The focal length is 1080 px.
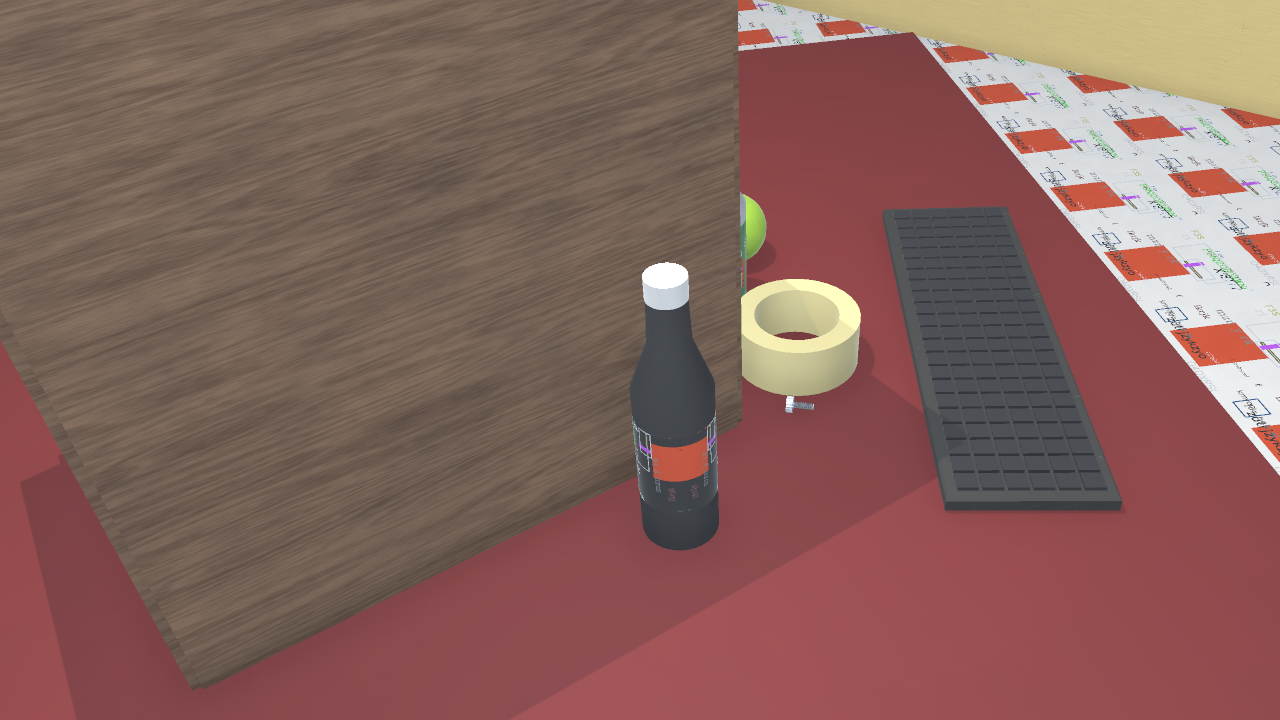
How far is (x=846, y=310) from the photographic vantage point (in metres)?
0.963

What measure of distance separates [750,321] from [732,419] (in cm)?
9.8

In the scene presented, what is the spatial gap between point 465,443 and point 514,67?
0.885 feet

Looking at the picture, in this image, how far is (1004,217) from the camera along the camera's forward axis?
1.130m

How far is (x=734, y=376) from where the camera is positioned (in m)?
0.887

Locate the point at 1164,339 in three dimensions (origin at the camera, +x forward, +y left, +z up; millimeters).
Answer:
(976, -476, 19)

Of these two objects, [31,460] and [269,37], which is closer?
[269,37]

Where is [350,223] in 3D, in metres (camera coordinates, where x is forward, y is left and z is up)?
(0.628, 0.169, 0.080)

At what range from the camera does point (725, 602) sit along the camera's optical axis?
0.776 metres

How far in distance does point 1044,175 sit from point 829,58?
144.8 cm

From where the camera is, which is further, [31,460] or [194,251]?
[31,460]

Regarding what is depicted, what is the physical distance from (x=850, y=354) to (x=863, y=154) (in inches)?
16.72

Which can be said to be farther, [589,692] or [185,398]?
[589,692]

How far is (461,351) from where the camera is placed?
0.720 m

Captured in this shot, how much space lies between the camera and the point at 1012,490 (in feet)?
2.704

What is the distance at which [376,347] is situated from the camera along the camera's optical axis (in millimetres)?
682

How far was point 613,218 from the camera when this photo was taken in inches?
28.88
